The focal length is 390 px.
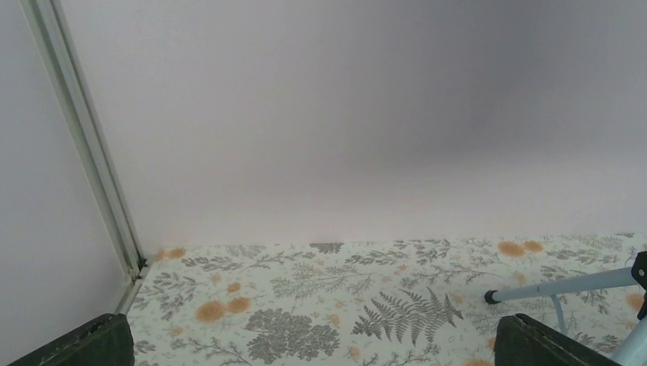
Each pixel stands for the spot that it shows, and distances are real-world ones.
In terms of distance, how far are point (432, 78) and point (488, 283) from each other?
0.315m

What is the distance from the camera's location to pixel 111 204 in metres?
0.602

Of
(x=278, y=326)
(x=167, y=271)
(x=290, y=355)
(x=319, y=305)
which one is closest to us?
(x=290, y=355)

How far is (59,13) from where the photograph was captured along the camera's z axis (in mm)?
480

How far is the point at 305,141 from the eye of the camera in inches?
23.09

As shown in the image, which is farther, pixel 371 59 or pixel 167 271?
pixel 167 271

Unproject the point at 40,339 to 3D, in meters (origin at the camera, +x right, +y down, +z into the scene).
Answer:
(-0.342, 0.190, 0.446)

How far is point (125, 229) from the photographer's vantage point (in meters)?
0.632

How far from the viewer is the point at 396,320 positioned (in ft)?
1.742

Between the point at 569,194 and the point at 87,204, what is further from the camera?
the point at 569,194

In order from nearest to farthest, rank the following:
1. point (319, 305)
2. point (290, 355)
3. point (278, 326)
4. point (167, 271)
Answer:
1. point (290, 355)
2. point (278, 326)
3. point (319, 305)
4. point (167, 271)

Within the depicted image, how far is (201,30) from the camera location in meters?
0.504

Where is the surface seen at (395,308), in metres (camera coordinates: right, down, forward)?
(0.102, 0.178, 0.550)

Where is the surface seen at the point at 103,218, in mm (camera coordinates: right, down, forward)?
(-348, 56, 597)

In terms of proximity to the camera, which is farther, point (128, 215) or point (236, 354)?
point (128, 215)

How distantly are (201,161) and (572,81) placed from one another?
1.796 ft

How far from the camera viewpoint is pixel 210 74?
0.532 meters

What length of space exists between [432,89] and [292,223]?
1.007ft

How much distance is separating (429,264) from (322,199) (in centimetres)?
20.1

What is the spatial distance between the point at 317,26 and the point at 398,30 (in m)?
0.106

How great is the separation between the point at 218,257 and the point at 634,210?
70.6cm

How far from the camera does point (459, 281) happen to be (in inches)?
23.39

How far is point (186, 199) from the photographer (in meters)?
0.630
